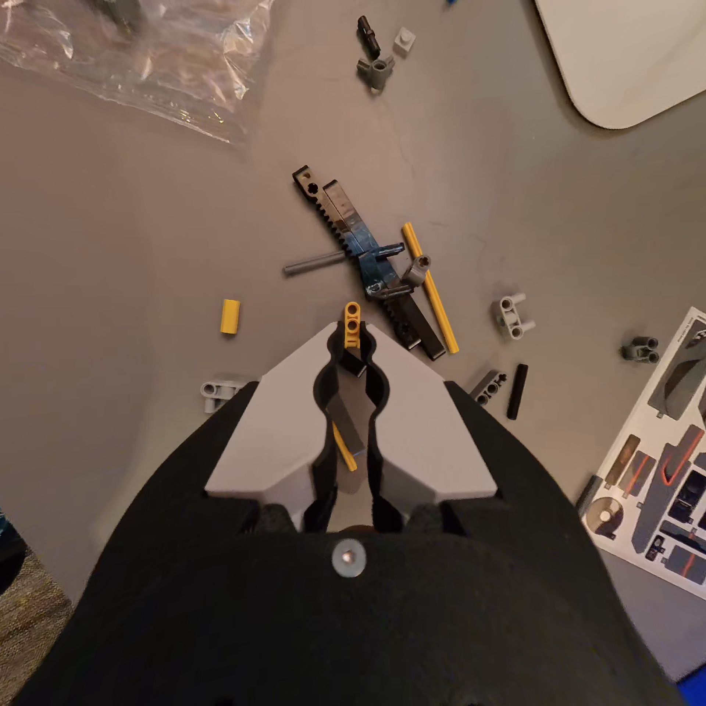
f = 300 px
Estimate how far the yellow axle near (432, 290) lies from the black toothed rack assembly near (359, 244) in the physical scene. 0.044 metres
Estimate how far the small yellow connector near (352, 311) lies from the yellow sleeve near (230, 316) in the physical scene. 0.060 metres
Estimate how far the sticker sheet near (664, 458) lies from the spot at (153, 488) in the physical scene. 0.261 metres
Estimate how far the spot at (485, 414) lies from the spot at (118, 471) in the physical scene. 0.176 metres
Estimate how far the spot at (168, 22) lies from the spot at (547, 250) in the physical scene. 0.214 metres
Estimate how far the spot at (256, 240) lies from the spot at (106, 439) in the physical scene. 0.125 metres
